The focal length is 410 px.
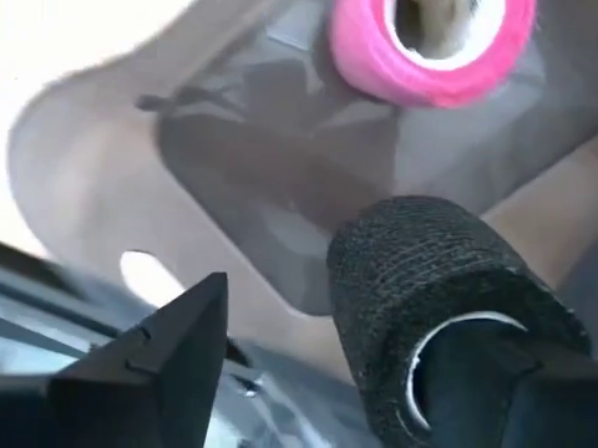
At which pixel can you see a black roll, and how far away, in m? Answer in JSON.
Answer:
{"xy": [440, 299], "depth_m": 0.089}

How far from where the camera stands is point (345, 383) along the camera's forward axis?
227 mm

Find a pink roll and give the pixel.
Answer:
(434, 30)

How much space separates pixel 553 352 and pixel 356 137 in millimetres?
122

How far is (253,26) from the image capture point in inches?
6.17

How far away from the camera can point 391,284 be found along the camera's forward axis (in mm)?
101

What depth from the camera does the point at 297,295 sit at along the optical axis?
20.2cm

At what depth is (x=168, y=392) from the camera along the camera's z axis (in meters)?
0.060

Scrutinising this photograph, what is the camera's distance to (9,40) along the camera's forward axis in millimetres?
152

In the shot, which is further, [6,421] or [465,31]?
[465,31]

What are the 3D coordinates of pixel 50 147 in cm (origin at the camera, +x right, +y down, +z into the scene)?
(-10.8, -3.3, 16.8)

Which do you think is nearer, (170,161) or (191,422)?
(191,422)

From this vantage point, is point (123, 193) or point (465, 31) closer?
point (465, 31)

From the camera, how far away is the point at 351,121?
171 millimetres

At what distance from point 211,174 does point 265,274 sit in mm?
55

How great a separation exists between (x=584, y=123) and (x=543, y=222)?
4.5 cm

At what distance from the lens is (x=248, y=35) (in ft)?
0.517

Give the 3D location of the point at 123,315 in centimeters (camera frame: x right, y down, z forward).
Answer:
(-8.7, 4.6, 19.5)

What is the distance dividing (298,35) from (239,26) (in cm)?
2.3
